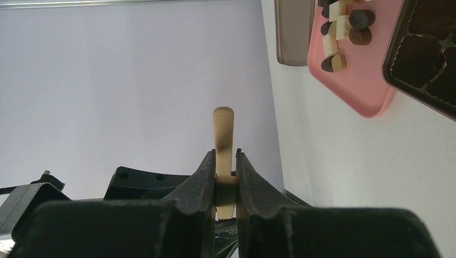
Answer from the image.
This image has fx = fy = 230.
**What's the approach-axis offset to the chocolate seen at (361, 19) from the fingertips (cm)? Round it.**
Estimated 23 cm.

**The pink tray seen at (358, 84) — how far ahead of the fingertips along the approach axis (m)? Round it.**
0.20 m or so.

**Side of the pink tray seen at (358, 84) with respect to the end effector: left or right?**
Easy: right.

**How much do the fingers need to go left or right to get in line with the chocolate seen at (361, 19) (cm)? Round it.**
Roughly 18 cm right for the chocolate seen at (361, 19).

